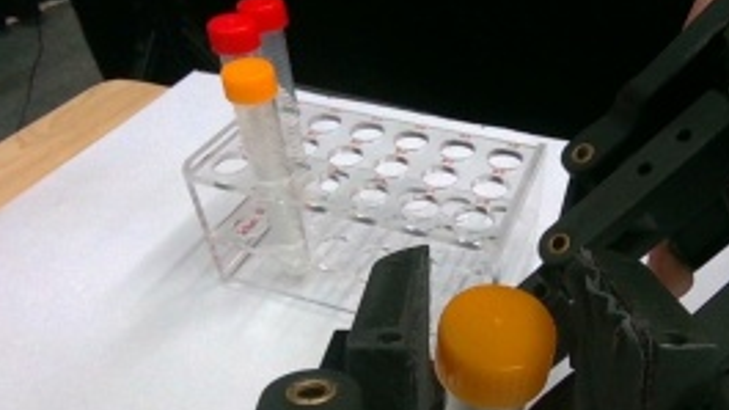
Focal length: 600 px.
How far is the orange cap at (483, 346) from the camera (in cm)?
9.3
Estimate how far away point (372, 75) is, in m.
1.09
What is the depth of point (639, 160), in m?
0.13
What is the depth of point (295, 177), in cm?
27.7
